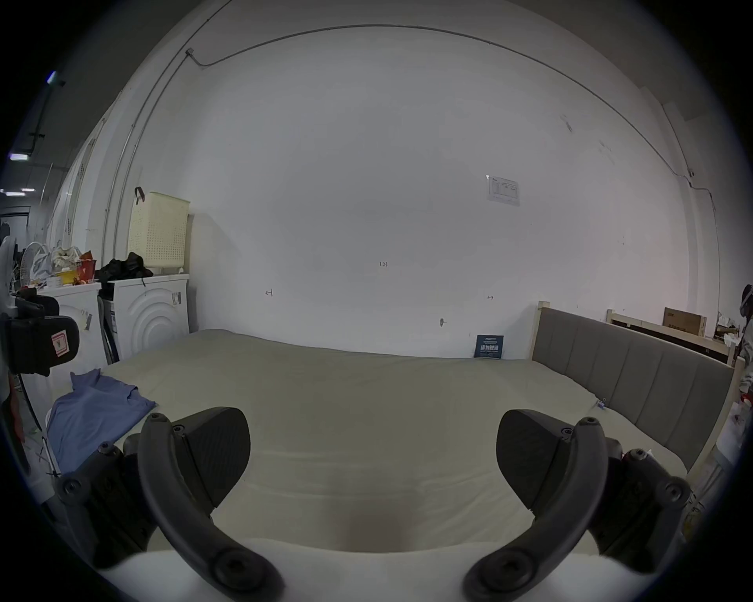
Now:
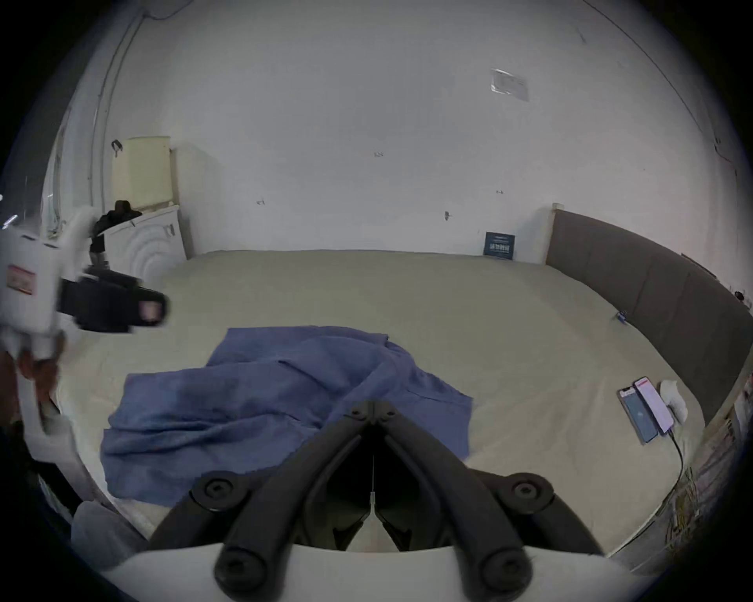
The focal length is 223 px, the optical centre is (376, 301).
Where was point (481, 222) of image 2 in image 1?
[473, 326]
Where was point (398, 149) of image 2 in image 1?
[401, 259]
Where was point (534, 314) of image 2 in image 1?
hidden
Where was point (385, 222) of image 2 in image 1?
[384, 327]
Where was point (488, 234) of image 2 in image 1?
[479, 337]
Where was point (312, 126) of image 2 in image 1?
[324, 228]
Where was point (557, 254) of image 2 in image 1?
[543, 350]
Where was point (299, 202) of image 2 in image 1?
[306, 300]
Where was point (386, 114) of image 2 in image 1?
[392, 224]
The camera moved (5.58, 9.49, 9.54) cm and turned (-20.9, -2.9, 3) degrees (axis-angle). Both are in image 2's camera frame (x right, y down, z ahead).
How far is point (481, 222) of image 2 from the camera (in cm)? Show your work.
Same point in image 1: (473, 326)
Lens distortion: too large to triangulate
Estimated depth ≈ 100.6 cm
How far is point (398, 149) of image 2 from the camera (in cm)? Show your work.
Same point in image 1: (401, 259)
Lens distortion: too large to triangulate
Estimated depth ≈ 87.6 cm
